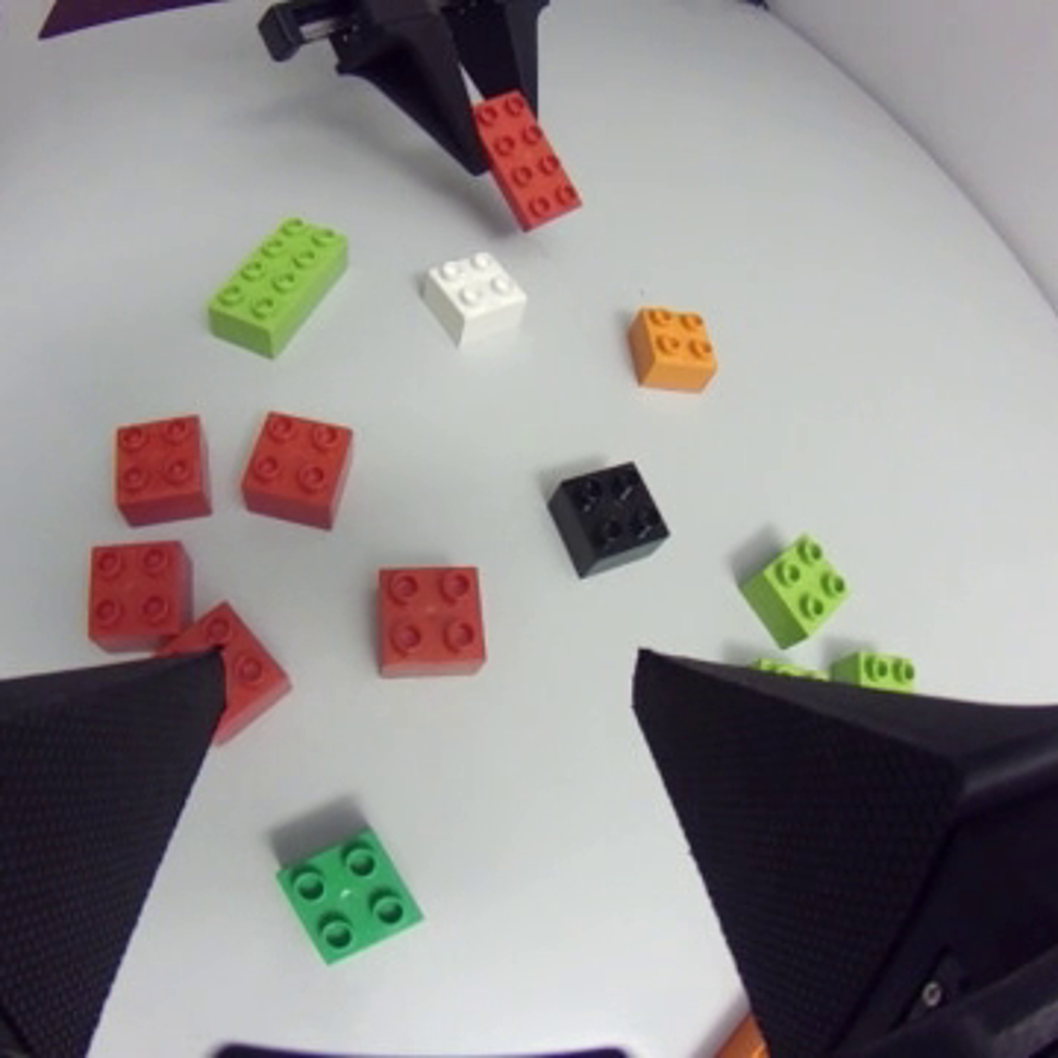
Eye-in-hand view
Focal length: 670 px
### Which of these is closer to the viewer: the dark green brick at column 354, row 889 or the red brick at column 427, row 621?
the dark green brick

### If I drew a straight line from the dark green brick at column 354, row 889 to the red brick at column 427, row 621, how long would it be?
about 83mm

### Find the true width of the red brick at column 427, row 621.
about 31mm

